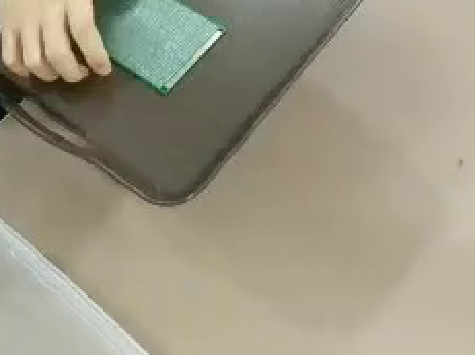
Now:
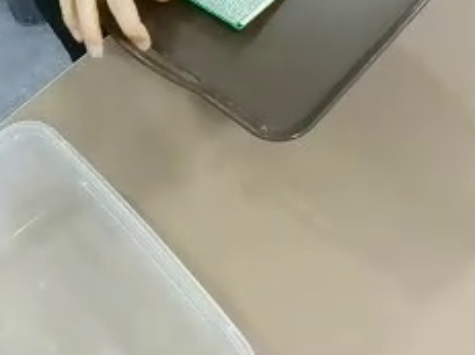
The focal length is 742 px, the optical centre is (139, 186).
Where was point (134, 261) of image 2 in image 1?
[72, 327]
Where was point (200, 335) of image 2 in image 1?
out of view
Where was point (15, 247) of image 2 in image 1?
out of view
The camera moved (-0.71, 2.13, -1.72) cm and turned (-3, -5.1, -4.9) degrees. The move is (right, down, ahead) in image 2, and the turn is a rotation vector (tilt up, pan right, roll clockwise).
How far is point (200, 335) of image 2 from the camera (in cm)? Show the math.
Match in image 1: out of view, so can't triangulate
Depth ≈ 68.5 cm
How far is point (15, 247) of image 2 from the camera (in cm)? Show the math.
Match in image 1: out of view, so can't triangulate
Depth ≈ 74.0 cm
